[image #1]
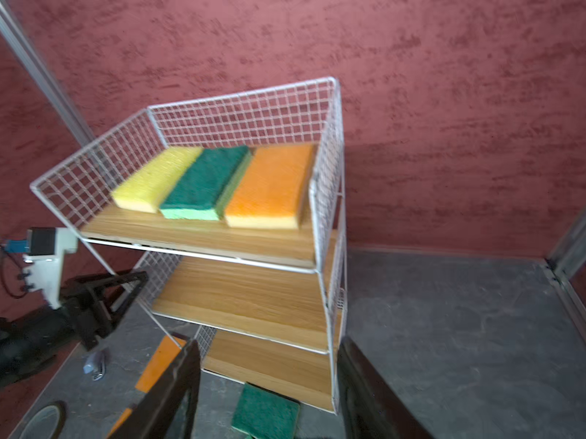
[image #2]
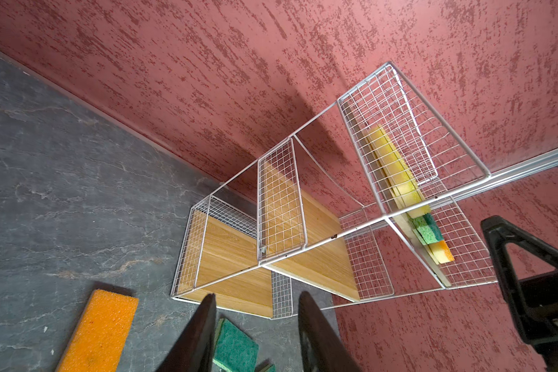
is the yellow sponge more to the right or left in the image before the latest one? left
